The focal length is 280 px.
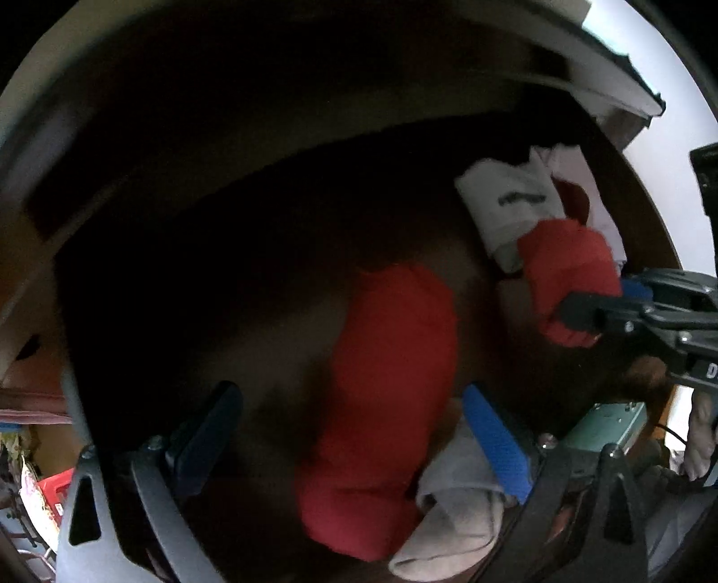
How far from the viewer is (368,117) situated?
7.27 inches

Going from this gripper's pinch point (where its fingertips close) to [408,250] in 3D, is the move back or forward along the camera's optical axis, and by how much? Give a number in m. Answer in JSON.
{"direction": "forward", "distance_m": 0.036}

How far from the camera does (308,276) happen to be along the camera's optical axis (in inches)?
6.27

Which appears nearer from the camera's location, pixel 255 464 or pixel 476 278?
pixel 255 464

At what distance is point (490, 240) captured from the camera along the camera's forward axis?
0.144 m

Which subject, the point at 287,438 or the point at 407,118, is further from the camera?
the point at 407,118

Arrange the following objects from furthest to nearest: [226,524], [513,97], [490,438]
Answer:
[513,97] > [226,524] > [490,438]

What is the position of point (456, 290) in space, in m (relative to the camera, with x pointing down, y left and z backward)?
(-0.010, -0.065, -0.164)

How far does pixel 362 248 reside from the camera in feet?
0.540

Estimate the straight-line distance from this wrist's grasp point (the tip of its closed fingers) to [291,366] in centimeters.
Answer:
3.8

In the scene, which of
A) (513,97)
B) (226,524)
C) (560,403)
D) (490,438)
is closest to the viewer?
(490,438)

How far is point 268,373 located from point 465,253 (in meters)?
0.144

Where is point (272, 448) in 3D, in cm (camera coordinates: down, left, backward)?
(8.1, 4.6, -13.8)

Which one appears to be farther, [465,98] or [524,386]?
[465,98]

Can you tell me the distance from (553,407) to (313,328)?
0.583 feet

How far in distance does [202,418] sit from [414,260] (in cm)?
14.2

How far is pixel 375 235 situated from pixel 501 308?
9.5cm

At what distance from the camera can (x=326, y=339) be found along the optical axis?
15.3 centimetres

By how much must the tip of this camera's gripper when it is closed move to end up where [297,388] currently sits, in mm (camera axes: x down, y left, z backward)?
(11, 30, -16)

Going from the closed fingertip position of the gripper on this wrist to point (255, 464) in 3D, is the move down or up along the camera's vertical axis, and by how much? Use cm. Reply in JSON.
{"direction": "down", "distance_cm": 5.8}

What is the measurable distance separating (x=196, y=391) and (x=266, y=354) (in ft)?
0.168

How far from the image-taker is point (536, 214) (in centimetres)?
12.0

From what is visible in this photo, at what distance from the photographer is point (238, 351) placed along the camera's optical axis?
0.485 ft

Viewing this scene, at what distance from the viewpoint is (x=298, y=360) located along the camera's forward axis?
0.149 m

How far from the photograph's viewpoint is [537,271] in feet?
0.320

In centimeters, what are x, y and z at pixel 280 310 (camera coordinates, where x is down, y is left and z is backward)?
(0.3, 4.1, -15.4)

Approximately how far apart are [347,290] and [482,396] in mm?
96
